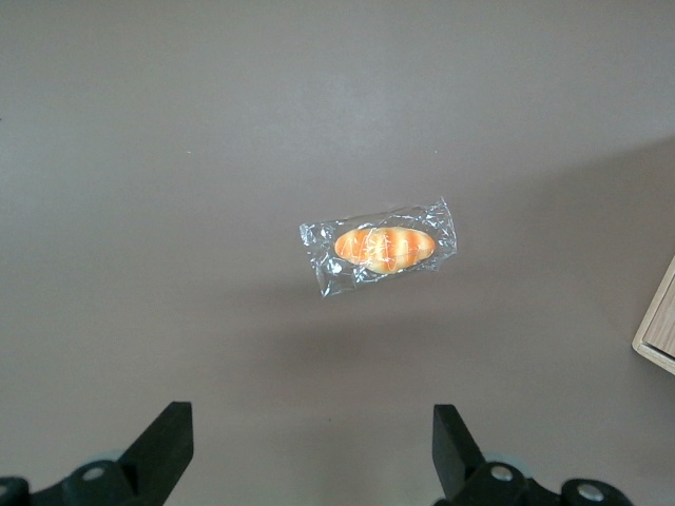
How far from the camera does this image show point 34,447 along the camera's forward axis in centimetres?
60.5

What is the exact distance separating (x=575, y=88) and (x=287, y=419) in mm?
590

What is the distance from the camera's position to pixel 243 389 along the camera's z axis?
22.99 inches

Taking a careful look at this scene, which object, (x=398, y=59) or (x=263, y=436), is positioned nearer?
(x=398, y=59)

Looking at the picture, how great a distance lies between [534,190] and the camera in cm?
54.0

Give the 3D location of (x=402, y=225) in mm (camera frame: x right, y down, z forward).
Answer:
(81, -44, 539)

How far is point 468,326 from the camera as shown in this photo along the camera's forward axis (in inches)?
22.28

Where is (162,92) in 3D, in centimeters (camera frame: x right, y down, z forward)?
(-23.0, -21.6, 52.8)

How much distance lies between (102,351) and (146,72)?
1.275 feet

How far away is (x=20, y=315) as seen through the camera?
22.73 inches

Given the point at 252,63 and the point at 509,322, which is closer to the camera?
the point at 252,63

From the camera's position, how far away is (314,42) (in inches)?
20.29

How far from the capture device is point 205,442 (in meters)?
0.599

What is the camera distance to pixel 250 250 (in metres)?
0.555

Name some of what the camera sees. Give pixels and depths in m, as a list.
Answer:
- wrapped bun [384, 247]: 0.525 m

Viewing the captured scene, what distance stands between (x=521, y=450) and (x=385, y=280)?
323 mm

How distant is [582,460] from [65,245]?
797 millimetres
